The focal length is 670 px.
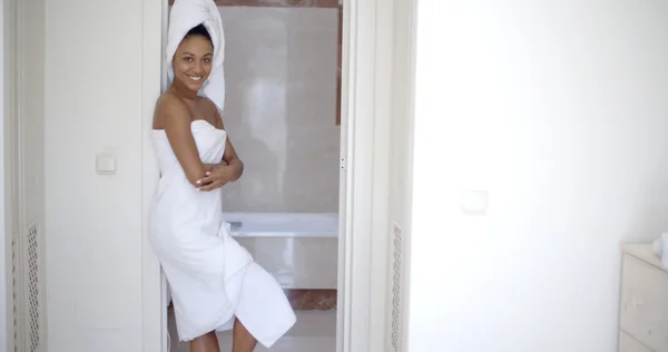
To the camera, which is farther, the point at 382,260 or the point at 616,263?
the point at 382,260

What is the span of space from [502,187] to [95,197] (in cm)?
146

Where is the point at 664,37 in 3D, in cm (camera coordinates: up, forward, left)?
(42, 204, -101)

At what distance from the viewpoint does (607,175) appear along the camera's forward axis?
81.0 inches

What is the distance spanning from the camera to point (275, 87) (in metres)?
4.46

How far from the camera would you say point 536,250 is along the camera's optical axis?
6.77 feet

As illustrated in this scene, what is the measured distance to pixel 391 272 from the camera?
2439mm

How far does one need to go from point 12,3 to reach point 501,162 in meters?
1.62

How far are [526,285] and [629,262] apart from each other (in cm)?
31

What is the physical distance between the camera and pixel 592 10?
2.02 m

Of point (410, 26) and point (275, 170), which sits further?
point (275, 170)

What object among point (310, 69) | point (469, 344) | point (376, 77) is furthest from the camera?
point (310, 69)

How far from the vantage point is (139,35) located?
244 cm

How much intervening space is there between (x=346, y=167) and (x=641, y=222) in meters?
1.04

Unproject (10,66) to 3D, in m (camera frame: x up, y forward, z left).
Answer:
(0.34, 2.09, 1.02)

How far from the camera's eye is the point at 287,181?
4.53m

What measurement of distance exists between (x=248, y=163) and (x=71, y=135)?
6.86 feet

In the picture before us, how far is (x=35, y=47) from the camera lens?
232cm

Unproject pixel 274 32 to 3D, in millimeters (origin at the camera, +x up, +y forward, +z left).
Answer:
(946, 4410, 394)

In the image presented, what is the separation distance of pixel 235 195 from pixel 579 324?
2851 millimetres

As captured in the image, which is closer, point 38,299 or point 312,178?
point 38,299

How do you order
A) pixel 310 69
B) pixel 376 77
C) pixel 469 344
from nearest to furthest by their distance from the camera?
1. pixel 469 344
2. pixel 376 77
3. pixel 310 69

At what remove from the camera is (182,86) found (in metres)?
2.43
